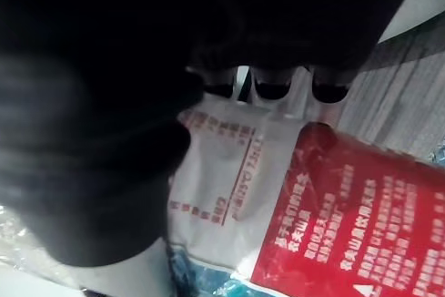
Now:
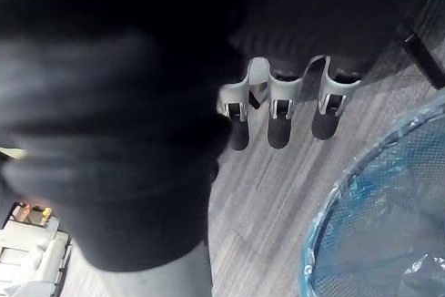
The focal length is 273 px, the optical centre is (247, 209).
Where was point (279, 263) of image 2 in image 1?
hidden
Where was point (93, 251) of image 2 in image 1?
on the gripper
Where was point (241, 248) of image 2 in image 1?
hidden
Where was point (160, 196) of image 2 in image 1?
on the gripper
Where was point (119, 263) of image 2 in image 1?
on the gripper
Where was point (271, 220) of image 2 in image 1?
hidden
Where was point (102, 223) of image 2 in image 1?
on the gripper
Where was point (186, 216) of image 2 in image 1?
on the gripper
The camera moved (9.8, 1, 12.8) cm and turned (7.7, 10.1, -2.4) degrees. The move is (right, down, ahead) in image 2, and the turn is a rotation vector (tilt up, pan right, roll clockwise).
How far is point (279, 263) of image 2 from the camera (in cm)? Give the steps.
In image 1: hidden, so can't triangulate
Estimated depth ≈ 65.9 cm
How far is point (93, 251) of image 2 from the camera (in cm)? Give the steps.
In image 1: it moves with the camera, so can't triangulate
Estimated depth ≈ 7.0 cm
